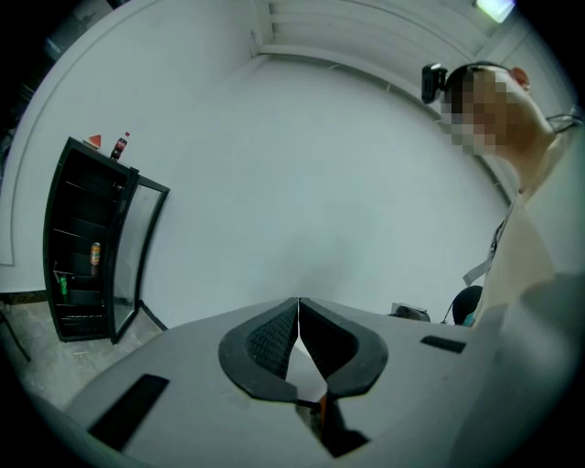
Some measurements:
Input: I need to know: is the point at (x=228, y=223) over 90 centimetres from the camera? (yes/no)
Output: no
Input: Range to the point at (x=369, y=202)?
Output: about 66.6 centimetres
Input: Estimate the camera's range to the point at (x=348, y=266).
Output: about 63.8 centimetres
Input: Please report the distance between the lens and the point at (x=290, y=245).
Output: about 65.7 centimetres
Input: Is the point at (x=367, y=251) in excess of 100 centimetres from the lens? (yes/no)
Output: no
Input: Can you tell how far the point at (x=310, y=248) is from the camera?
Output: about 65.3 centimetres
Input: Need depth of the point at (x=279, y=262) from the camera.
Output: about 65.1 centimetres
